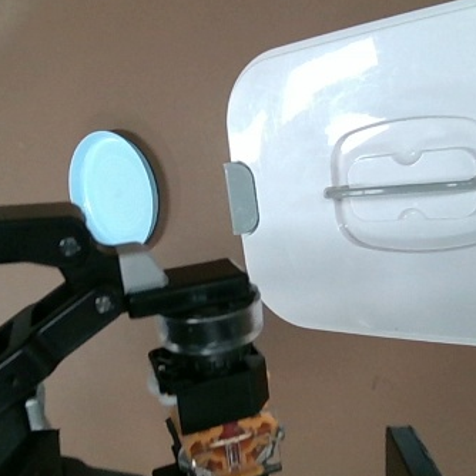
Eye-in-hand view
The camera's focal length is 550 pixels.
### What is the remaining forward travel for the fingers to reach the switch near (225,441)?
6.6 cm.

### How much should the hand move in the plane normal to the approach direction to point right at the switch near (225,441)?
0.3 cm left and 3.5 cm down.

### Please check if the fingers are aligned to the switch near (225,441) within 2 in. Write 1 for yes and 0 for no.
1

